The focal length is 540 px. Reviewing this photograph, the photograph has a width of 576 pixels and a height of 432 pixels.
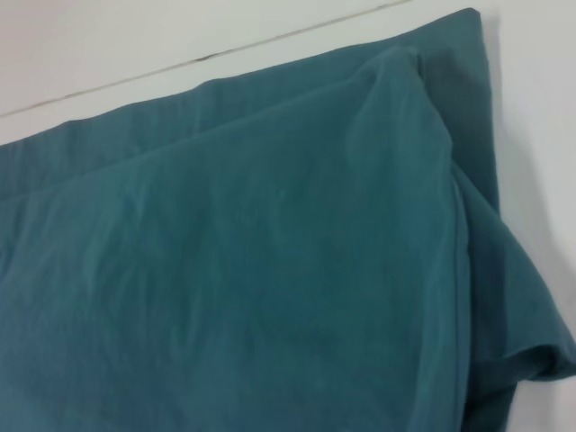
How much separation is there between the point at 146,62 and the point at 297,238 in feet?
0.630

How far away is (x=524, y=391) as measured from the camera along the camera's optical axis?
0.695ft

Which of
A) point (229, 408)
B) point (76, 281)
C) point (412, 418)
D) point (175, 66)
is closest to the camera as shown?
point (412, 418)

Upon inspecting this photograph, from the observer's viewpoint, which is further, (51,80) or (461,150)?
(51,80)

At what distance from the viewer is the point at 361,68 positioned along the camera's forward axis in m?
0.295

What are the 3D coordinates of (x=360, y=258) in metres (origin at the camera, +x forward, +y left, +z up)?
(0.251, -0.031, -0.018)

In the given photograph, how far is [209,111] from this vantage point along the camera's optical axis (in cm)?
33.2

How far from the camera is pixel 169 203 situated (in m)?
0.306

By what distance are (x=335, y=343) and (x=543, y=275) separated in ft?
0.294

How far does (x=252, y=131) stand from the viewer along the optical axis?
305mm

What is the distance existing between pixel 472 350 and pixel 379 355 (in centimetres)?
3.8

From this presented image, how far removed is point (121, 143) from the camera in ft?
1.155

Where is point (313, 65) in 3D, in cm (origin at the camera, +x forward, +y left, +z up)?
(31.3, -1.2, 8.8)

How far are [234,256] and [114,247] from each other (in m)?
0.079

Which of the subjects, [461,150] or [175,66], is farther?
[175,66]

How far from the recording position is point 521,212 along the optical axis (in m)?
0.234

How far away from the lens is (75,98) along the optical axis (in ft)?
1.292
